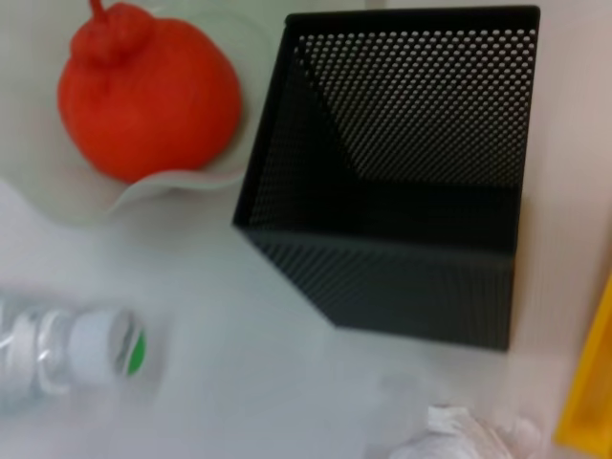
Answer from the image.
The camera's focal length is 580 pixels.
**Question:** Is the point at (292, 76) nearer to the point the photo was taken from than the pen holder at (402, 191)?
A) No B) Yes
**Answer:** B) Yes

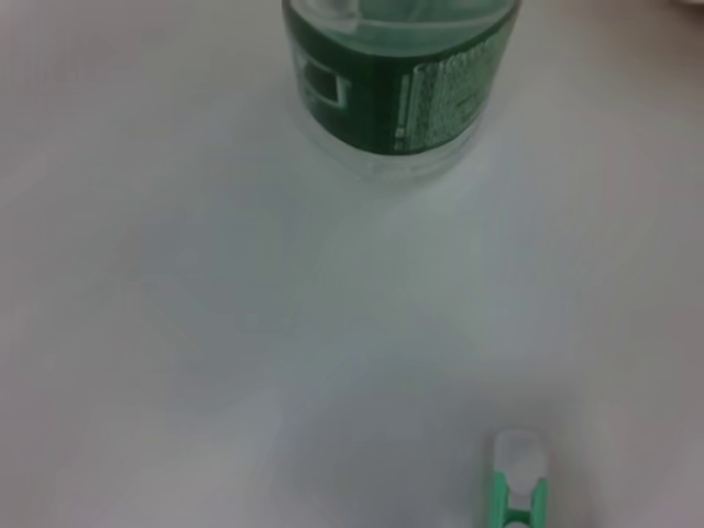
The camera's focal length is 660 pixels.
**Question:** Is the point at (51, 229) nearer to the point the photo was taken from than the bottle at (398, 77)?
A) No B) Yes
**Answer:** A) No

